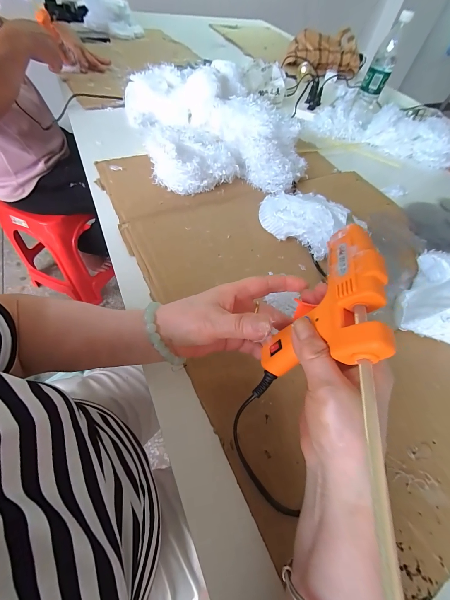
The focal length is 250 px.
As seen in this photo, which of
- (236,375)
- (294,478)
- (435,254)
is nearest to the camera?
(294,478)

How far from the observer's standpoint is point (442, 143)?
64.3 cm

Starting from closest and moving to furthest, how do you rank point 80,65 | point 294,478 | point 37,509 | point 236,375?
1. point 37,509
2. point 294,478
3. point 236,375
4. point 80,65

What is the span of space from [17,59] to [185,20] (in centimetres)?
137.9

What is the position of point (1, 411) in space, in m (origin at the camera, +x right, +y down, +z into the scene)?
(-0.149, 0.074, 0.163)

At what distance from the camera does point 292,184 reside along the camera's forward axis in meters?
0.531

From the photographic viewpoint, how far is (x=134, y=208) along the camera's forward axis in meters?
0.435

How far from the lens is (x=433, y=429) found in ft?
0.981

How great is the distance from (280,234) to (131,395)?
1.240 feet

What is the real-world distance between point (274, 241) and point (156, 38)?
1188mm

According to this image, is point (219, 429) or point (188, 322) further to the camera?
point (219, 429)

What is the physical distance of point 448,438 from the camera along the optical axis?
296 millimetres

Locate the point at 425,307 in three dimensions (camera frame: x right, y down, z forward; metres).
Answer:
(0.270, 0.009, 0.350)

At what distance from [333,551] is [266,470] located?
10.0 cm

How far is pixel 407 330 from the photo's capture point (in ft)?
1.191

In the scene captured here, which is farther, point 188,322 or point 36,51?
point 36,51

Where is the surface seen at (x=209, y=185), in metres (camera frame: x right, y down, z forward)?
(-0.032, -0.221, 0.481)

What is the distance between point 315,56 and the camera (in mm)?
1039

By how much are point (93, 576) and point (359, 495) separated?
17.2cm

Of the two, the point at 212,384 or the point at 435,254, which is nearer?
the point at 212,384

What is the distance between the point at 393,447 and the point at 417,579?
9.9 centimetres

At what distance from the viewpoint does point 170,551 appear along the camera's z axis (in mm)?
345

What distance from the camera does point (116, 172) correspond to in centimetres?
48.1
